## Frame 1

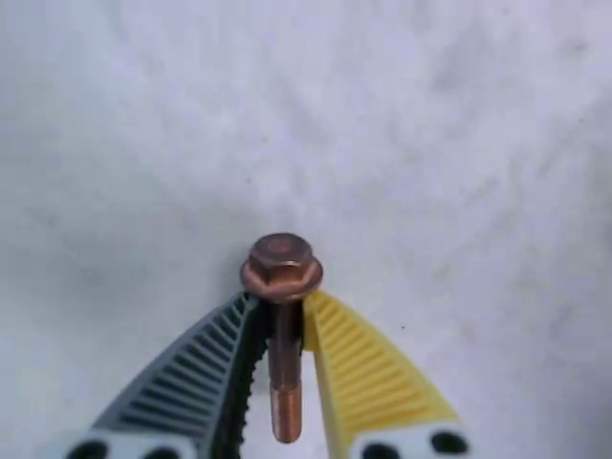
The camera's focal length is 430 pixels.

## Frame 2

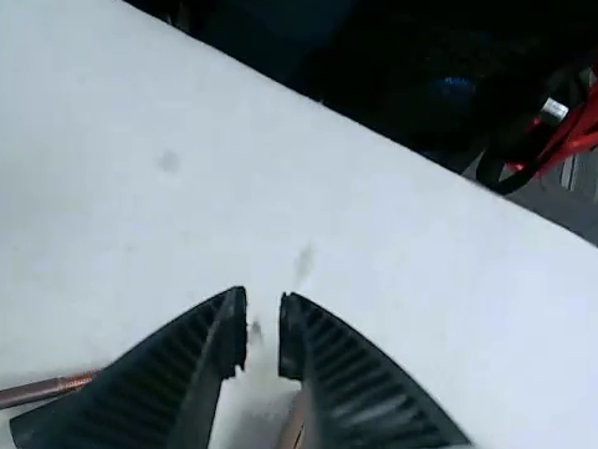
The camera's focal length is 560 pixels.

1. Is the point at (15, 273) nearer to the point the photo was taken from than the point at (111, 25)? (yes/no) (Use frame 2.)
Yes
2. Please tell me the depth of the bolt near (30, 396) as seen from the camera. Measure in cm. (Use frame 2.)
Approximately 27.3 centimeters
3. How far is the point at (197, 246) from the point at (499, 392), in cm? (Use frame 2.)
Approximately 20.9 centimeters
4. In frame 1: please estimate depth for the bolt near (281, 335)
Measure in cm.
Approximately 12.1 centimeters
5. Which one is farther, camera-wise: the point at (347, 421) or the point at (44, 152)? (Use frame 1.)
The point at (44, 152)
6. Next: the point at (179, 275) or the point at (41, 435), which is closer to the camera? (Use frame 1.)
The point at (179, 275)
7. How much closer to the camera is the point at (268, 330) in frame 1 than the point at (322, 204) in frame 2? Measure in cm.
25.0 centimeters
